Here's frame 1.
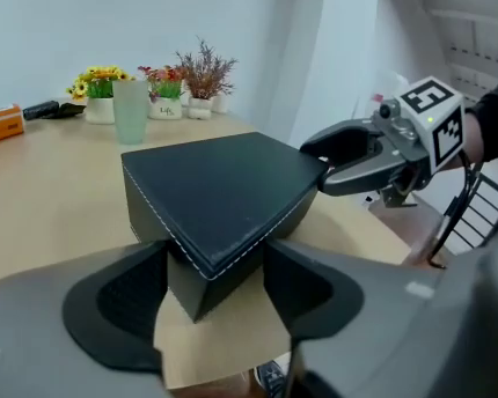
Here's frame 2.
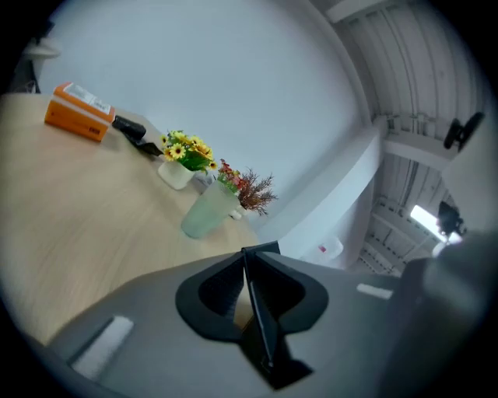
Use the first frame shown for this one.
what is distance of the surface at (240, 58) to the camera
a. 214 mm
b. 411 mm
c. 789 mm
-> c
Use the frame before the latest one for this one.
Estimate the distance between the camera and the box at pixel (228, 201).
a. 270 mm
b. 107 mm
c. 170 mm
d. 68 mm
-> b
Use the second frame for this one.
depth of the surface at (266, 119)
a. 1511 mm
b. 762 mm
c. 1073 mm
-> b
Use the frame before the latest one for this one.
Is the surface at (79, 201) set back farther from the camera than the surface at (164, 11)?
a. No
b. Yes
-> a
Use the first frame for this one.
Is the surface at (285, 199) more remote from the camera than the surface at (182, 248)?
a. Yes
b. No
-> a
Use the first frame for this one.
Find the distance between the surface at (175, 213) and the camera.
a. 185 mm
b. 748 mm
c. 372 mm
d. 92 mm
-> d
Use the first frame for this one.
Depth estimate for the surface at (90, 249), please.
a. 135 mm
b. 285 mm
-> a
